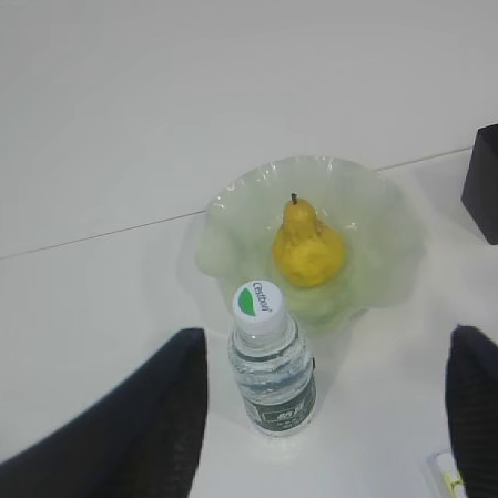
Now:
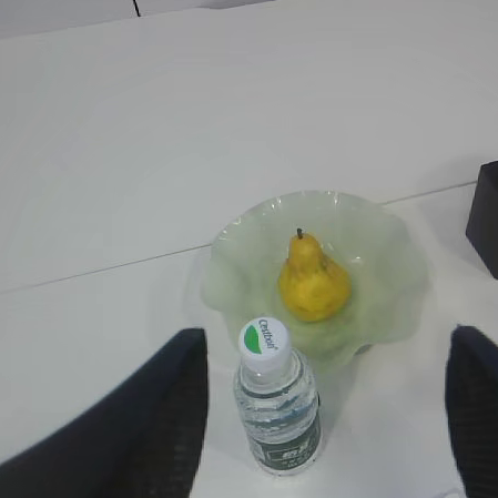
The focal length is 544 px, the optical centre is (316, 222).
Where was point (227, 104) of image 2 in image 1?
[220, 69]
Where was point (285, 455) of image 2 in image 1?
[280, 416]
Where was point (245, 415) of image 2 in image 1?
[240, 377]
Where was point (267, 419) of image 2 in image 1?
[263, 382]
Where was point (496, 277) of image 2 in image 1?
[491, 243]
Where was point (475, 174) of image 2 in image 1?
[471, 139]
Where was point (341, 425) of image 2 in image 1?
[335, 388]
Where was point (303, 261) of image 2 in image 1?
[297, 226]
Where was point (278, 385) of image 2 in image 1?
[273, 348]
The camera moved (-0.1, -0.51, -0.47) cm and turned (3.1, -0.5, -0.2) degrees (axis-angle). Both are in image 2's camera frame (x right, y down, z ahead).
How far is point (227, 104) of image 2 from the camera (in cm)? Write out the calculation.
Match in image 1: (220, 69)
Lens distortion: small
Without the rotation = (220, 69) rotated by (-3.1, 0.5, 0.2) degrees = (227, 100)
Shift in y = 100 − 104 = -4 px, too small to triangulate
Estimated depth ≈ 82.3 cm
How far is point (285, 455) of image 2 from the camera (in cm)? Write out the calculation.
Match in image 1: (280, 416)
Lens distortion: small
Without the rotation = (280, 416) rotated by (-3.1, 0.5, 0.2) degrees = (283, 450)
Shift in y = 450 − 455 = -5 px, too small to triangulate
Estimated depth ≈ 41.0 cm
